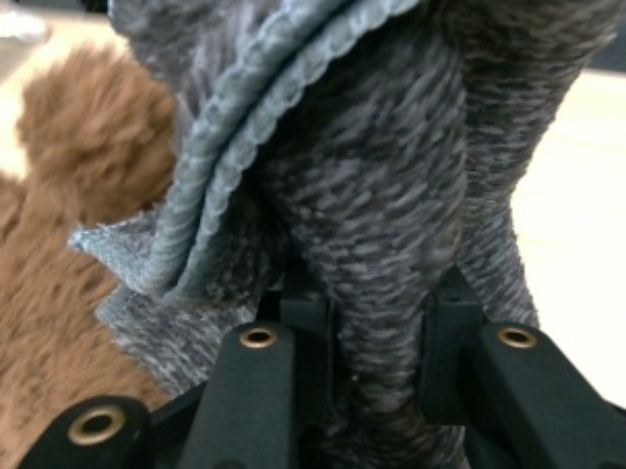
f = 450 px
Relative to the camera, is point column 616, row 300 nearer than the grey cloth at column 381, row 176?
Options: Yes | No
No
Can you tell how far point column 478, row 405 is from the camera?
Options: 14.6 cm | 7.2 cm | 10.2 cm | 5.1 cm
7.2 cm
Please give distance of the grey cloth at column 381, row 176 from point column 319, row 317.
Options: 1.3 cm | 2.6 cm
2.6 cm
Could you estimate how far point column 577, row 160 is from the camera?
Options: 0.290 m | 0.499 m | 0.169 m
0.290 m
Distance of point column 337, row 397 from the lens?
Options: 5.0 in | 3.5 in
3.5 in
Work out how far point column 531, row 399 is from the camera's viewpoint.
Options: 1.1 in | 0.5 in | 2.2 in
2.2 in
